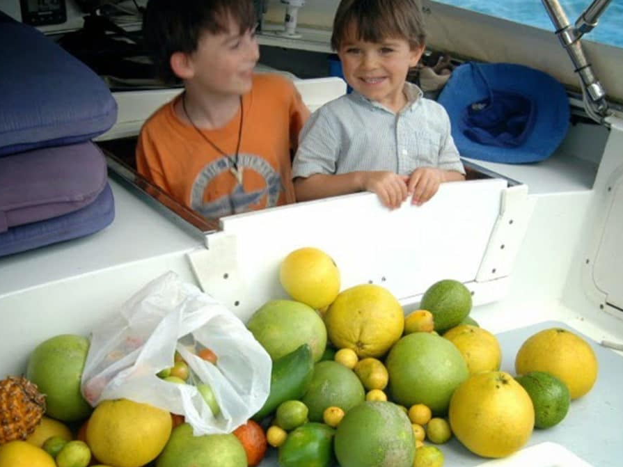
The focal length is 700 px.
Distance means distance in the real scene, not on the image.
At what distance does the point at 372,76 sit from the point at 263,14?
1079mm

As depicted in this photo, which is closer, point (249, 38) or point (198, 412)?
point (198, 412)

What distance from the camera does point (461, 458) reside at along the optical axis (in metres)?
1.01

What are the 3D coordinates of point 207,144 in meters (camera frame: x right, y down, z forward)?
(-0.21, -0.18, 1.44)

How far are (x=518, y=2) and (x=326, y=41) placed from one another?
0.59 m

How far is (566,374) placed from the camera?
1132 mm

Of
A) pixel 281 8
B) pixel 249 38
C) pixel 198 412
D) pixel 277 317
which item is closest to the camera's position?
pixel 198 412

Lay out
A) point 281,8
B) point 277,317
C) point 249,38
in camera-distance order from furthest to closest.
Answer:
point 281,8
point 249,38
point 277,317

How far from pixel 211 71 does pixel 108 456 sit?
784mm

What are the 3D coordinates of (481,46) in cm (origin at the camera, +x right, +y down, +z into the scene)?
(47, -52, 195)

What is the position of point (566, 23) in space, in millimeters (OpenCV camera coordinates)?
(553, -456, 1520)

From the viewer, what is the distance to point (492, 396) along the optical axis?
96cm

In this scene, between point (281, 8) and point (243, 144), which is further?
point (281, 8)

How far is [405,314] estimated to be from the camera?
1.32 meters

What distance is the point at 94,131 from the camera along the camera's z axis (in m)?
1.06

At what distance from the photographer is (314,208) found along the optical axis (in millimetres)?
1169

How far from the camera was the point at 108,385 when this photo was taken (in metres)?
0.89

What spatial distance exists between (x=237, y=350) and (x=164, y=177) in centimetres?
58

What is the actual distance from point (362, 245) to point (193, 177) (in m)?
0.40

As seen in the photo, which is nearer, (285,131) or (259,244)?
(259,244)

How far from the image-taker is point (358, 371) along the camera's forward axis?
1.07 meters

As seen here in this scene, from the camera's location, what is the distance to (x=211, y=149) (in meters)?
1.44

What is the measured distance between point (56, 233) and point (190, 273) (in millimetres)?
204
